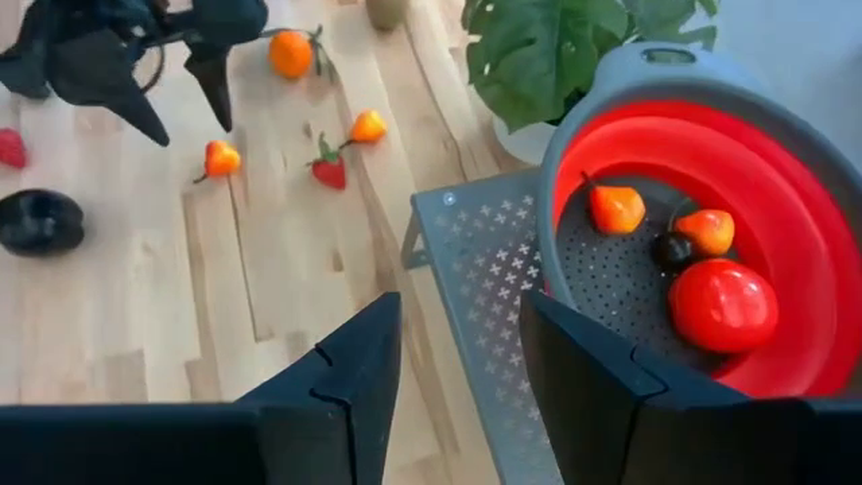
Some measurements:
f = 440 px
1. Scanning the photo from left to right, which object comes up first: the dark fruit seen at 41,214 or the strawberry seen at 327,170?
The dark fruit
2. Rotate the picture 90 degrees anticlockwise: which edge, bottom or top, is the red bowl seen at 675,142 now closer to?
Top
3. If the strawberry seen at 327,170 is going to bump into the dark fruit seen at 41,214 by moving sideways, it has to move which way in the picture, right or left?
Left
